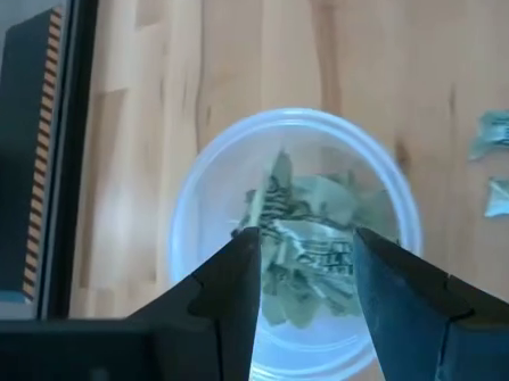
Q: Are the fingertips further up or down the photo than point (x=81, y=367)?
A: Up
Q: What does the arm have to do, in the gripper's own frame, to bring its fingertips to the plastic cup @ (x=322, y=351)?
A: Right 9 mm, down 58 mm and forward 17 mm
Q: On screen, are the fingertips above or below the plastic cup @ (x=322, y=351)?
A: Above
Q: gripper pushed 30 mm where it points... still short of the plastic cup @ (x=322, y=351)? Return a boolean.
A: False
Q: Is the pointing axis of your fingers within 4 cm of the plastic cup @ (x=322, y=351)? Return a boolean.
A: False
